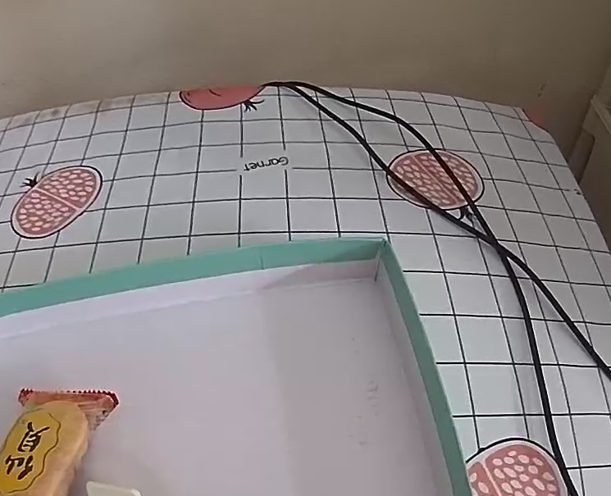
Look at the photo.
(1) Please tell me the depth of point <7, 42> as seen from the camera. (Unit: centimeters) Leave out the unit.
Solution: 40.3
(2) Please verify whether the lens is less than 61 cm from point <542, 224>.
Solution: Yes.
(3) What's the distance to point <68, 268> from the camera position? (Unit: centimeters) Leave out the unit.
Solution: 28.4
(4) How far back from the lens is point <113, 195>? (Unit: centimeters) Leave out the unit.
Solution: 32.6
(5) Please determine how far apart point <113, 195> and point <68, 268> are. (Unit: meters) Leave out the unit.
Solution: 0.065
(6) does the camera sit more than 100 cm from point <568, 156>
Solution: No.
